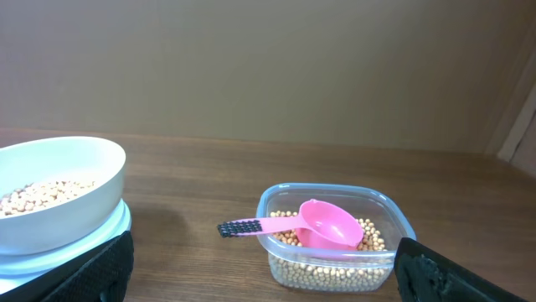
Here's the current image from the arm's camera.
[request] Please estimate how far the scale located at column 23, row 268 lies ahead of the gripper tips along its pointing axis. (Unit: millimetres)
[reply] 112 mm
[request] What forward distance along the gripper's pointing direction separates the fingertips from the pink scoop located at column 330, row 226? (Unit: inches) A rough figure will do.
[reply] 7 in
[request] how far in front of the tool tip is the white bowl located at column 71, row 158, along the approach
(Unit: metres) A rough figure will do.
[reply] 0.25 m
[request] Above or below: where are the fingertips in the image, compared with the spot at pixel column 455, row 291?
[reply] above
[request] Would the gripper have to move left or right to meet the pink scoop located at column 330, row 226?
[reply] right
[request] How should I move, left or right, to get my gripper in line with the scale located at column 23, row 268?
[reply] left
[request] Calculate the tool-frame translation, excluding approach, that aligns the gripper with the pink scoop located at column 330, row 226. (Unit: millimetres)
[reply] right 78 mm / down 148 mm
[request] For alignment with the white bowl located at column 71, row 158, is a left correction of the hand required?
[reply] yep
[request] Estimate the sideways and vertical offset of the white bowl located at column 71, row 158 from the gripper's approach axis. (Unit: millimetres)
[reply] left 261 mm / down 88 mm
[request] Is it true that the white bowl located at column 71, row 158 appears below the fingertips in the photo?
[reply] nope
